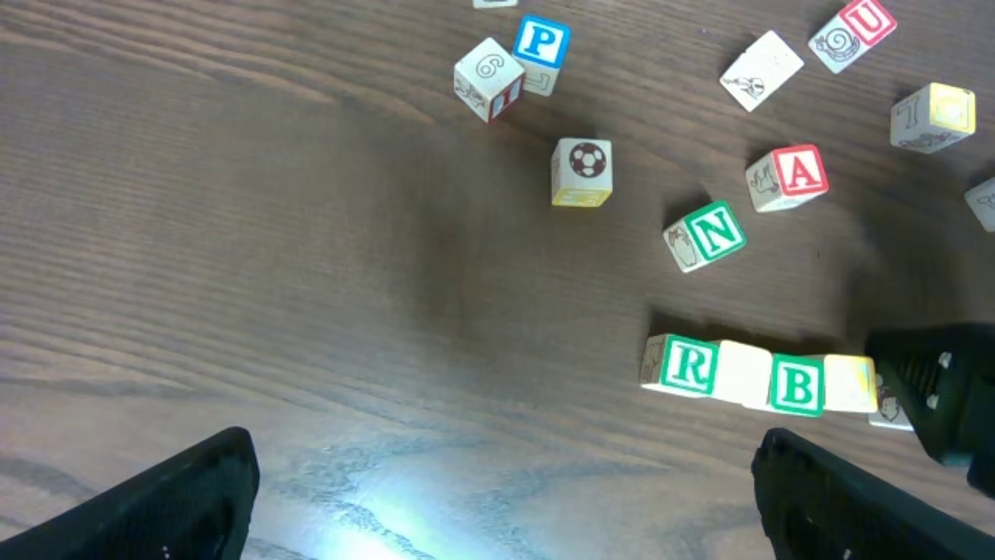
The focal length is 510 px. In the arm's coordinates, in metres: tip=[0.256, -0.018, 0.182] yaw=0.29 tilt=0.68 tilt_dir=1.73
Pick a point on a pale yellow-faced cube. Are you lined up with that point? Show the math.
Pale yellow-faced cube: pixel (582, 156)
Going straight down, the gripper lands at: (462, 413)
Error right in the picture ≈ 0.062 m
Error up in the picture ≈ 0.142 m
Picture right, in the arm's axes = (cos(yaw), sin(yaw)) = (cos(0.29), sin(0.29)) = (0.958, 0.286)
Picture up, in the arm's axes = (-sin(yaw), cos(yaw)) = (-0.286, 0.958)
Move = error right * picture right + error up * picture up = 0.062 * (0.958, 0.286) + 0.142 * (-0.286, 0.958) = (0.019, 0.154) m
Target = tip + move = (0.256, -0.018) + (0.019, 0.154) = (0.275, 0.136) m
Length of the move = sqrt(0.019^2 + 0.154^2) = 0.155 m
Lined up (within 0.02 m)? 0.155 >= 0.02, so no
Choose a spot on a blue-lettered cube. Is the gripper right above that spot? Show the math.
Blue-lettered cube: pixel (544, 36)
Going straight down, the gripper lands at: (462, 413)
Error right in the picture ≈ 0.042 m
Error up in the picture ≈ 0.216 m
Picture right, in the arm's axes = (cos(yaw), sin(yaw)) = (cos(0.29), sin(0.29)) = (0.958, 0.286)
Picture up, in the arm's axes = (-sin(yaw), cos(yaw)) = (-0.286, 0.958)
Move = error right * picture right + error up * picture up = 0.042 * (0.958, 0.286) + 0.216 * (-0.286, 0.958) = (-0.022, 0.219) m
Target = tip + move = (0.256, -0.018) + (-0.022, 0.219) = (0.234, 0.201) m
Length of the move = sqrt((-0.022)^2 + 0.219^2) = 0.220 m
Lined up (within 0.02 m)? 0.220 >= 0.02, so no
